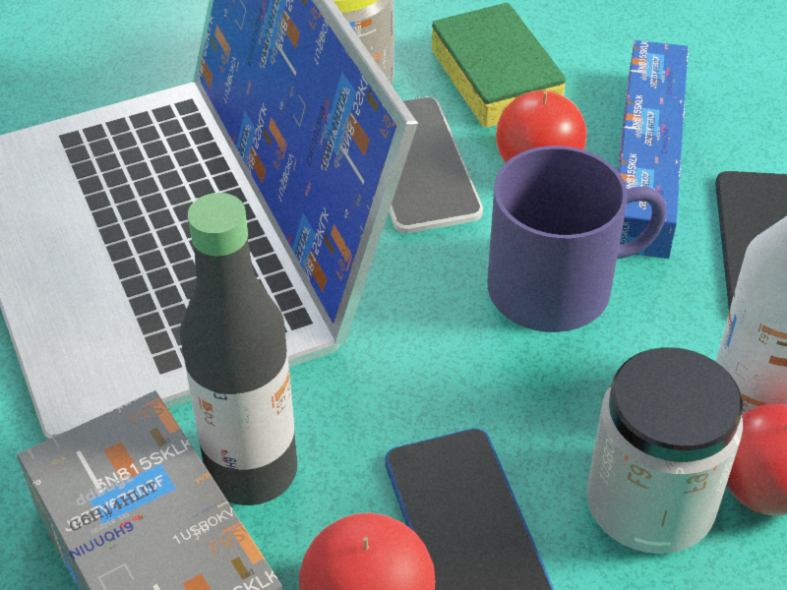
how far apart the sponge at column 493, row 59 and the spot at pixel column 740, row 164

21.4 centimetres.

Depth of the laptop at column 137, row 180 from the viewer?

105.4 centimetres.

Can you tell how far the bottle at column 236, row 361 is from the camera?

76.8 centimetres.

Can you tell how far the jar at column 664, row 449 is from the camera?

77.0 centimetres.

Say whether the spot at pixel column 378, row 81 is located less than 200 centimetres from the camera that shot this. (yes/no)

Yes.

